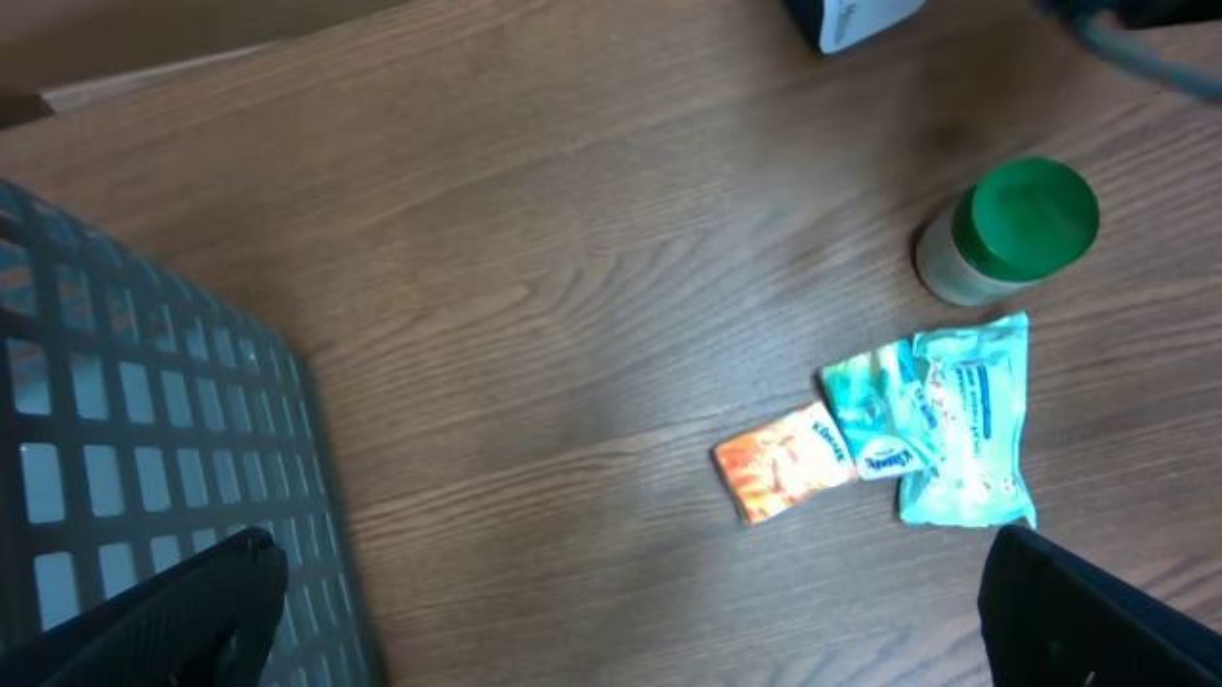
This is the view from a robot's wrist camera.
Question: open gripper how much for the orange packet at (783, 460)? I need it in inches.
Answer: About 1.9in

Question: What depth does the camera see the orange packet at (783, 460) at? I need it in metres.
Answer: About 0.374m

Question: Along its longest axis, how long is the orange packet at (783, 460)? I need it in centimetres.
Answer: About 7.3cm

